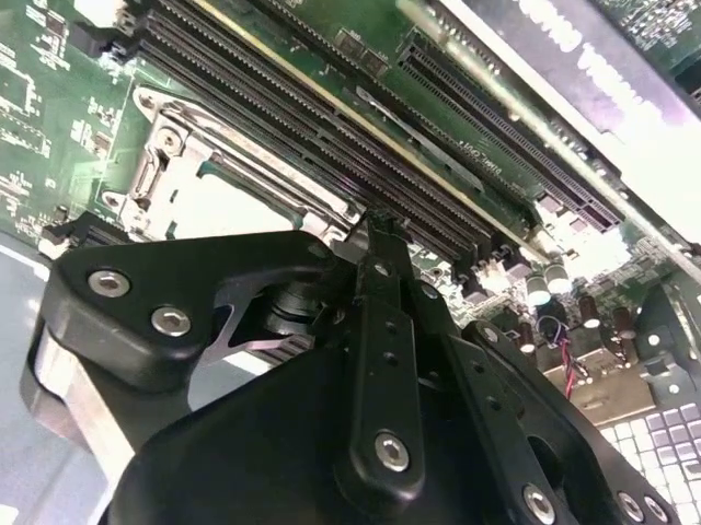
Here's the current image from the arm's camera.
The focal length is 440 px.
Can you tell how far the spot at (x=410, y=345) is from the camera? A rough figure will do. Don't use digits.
Eighty-eight millimetres
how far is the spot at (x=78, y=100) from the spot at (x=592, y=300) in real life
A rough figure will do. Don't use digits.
Two hundred eight millimetres
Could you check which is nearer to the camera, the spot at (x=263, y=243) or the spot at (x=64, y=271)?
The spot at (x=64, y=271)
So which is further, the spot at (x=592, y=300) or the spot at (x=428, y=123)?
The spot at (x=592, y=300)
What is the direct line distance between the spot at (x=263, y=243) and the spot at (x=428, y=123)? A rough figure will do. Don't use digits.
Seventy millimetres
